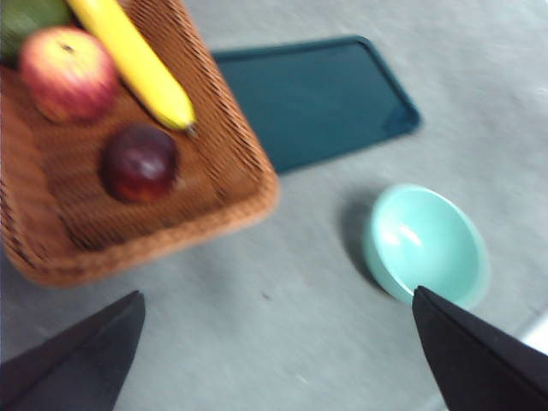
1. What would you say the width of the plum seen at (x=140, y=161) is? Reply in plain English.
I'd say 5.8 cm.
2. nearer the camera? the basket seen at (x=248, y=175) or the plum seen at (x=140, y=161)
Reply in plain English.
The plum is closest.
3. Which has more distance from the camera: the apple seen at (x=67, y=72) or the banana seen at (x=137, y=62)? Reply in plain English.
The banana is the farther one.
